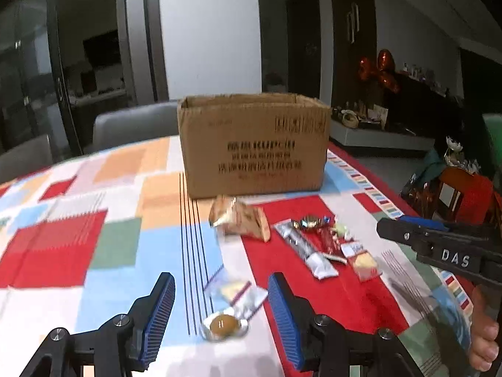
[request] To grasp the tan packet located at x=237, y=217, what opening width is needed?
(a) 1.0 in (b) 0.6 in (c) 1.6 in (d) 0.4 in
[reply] c
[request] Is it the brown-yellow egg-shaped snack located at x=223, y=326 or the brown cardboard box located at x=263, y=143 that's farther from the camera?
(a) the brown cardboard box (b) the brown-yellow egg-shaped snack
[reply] a
